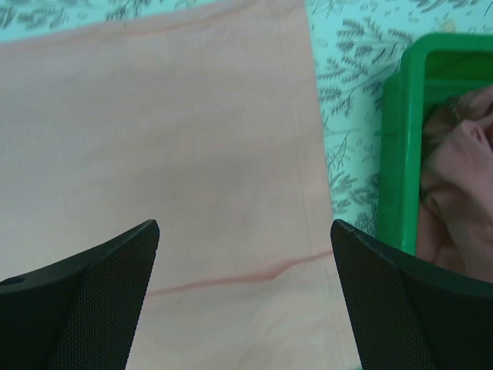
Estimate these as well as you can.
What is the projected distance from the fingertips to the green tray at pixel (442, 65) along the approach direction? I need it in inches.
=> about 5.5 in
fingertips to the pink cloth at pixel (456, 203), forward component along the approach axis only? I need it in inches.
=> about 1.7 in
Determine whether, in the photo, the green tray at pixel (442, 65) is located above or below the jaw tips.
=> above
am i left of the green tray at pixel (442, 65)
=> yes
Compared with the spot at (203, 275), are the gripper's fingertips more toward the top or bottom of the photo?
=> top
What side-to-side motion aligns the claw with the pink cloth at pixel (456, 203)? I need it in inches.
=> 5.7 in to the right
